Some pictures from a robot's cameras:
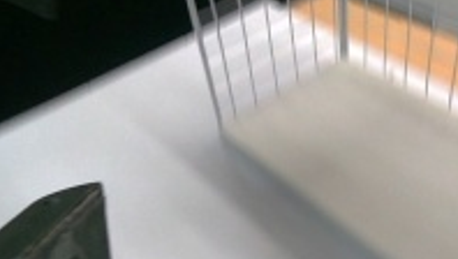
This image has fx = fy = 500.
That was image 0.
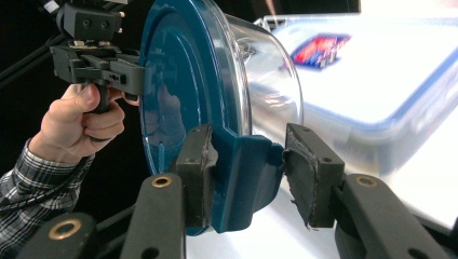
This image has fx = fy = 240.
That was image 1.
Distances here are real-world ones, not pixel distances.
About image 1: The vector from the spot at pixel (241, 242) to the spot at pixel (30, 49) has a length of 937 mm.
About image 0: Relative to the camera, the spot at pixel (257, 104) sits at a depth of 474 mm.
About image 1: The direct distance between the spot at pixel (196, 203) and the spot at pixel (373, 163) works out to 156 mm.
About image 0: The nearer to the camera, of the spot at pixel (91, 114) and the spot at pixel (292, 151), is the spot at pixel (292, 151).
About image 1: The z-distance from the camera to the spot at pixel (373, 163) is 173 mm.
